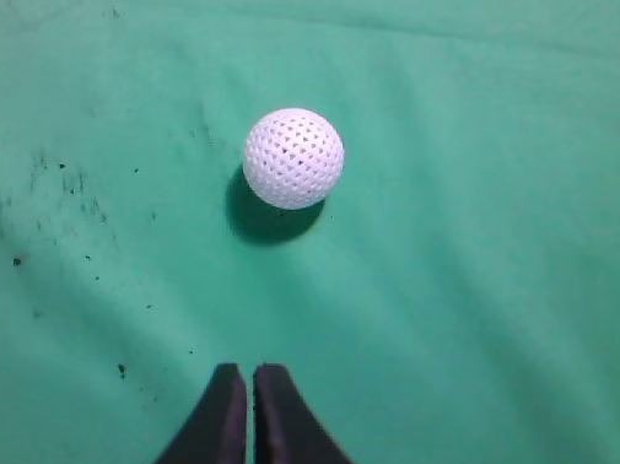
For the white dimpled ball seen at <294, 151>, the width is 0.039 meters.
